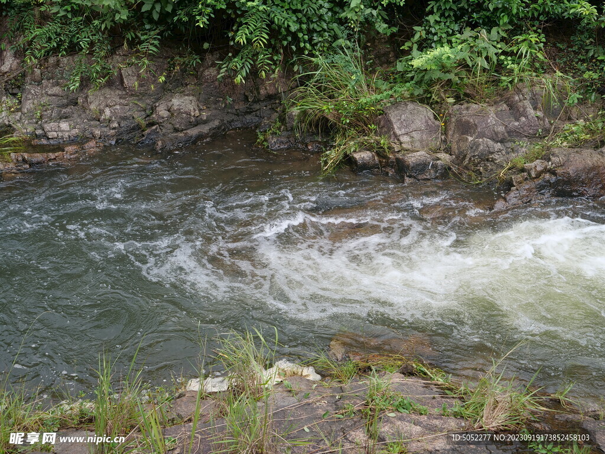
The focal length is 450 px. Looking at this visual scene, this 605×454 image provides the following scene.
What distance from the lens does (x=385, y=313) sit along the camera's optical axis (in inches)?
156

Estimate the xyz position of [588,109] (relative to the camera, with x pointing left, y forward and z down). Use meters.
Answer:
(-3.99, 6.27, -1.65)

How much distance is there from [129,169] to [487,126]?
5029mm

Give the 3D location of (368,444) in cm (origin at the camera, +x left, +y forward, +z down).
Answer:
(-35, 237, 114)

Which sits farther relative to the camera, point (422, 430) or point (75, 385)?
point (75, 385)

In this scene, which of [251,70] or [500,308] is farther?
[251,70]

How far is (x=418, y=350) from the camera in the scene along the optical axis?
3.56 metres

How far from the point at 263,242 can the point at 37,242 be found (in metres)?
2.43

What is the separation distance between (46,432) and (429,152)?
5.35 m

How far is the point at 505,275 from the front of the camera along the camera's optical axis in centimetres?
433

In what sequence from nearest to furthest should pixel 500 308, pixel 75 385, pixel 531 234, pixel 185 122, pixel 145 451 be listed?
pixel 145 451 < pixel 75 385 < pixel 500 308 < pixel 531 234 < pixel 185 122

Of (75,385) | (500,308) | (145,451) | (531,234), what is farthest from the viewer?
(531,234)

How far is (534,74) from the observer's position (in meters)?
6.32

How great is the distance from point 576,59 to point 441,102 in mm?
2070

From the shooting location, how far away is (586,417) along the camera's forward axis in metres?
2.69

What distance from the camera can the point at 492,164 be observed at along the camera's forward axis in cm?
597

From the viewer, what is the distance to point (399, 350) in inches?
140

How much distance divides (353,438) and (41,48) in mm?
7916

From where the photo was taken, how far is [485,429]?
2.50 m

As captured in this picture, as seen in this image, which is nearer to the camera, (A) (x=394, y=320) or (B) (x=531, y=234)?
(A) (x=394, y=320)

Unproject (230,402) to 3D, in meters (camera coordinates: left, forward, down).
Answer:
(0.42, 2.61, 1.02)

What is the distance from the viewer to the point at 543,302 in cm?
397

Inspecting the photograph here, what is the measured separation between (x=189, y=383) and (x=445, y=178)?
14.2 ft
